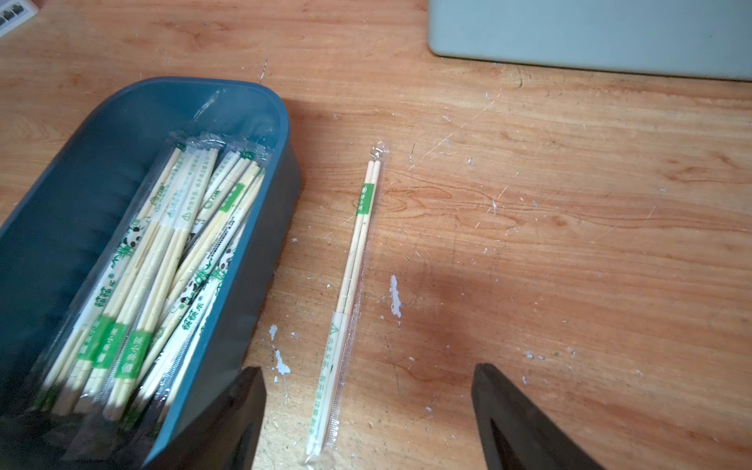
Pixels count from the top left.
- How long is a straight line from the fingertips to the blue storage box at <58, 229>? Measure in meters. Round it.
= 0.25
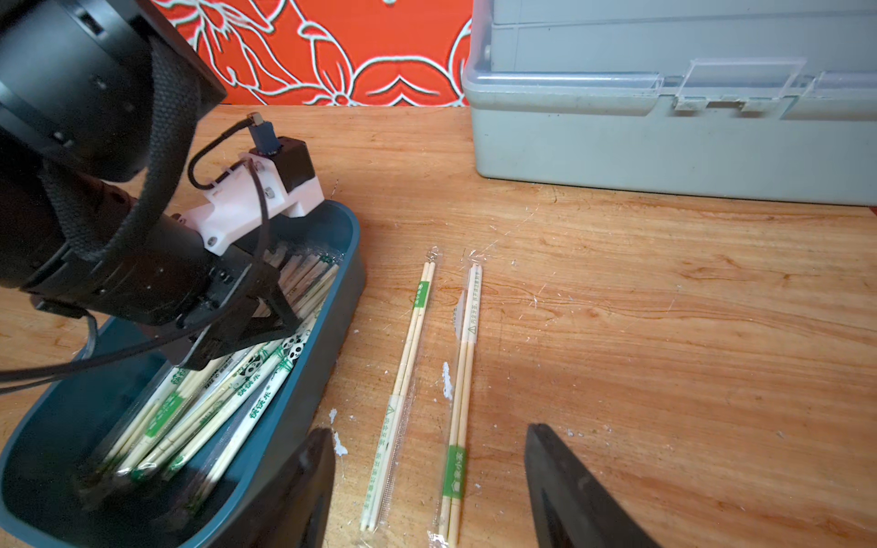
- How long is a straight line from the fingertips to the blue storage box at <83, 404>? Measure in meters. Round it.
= 0.27
